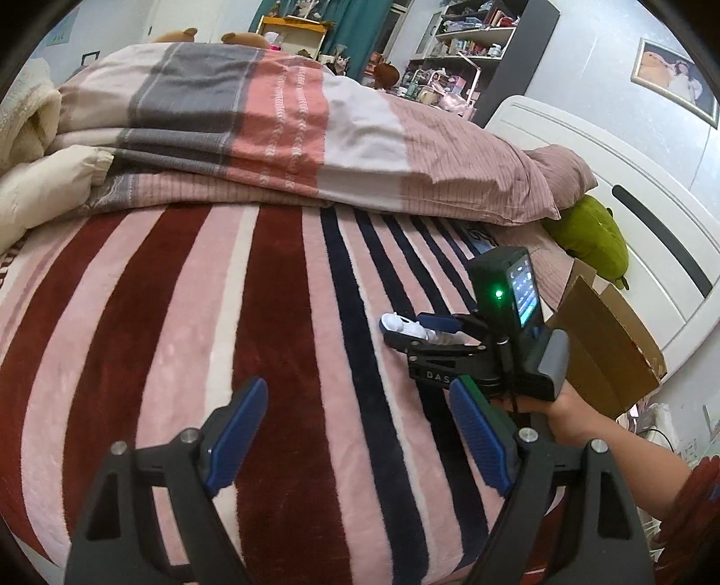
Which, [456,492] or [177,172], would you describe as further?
[177,172]

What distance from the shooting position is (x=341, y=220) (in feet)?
1.542

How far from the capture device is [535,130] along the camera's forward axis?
923 millimetres

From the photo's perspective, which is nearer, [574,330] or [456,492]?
[456,492]

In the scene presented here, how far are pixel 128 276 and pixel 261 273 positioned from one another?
161 mm

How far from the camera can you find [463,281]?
46.4cm

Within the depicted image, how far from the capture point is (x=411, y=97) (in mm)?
1340

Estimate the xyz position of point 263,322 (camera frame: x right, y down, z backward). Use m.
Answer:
(-0.092, 0.018, -0.257)

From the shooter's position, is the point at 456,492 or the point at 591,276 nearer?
the point at 456,492

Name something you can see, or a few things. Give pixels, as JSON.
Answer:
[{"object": "cardboard box", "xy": [603, 347]}]

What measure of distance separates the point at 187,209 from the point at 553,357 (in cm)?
47.3

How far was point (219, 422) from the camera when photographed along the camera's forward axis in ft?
0.268

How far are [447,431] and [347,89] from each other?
63.1 centimetres

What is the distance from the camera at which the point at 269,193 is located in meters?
0.408

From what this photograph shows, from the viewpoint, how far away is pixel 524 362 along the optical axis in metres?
0.166

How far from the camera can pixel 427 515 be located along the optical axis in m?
0.173

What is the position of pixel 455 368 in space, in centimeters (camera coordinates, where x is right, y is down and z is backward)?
(7.5, 5.0, -20.3)

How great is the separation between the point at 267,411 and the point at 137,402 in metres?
0.110
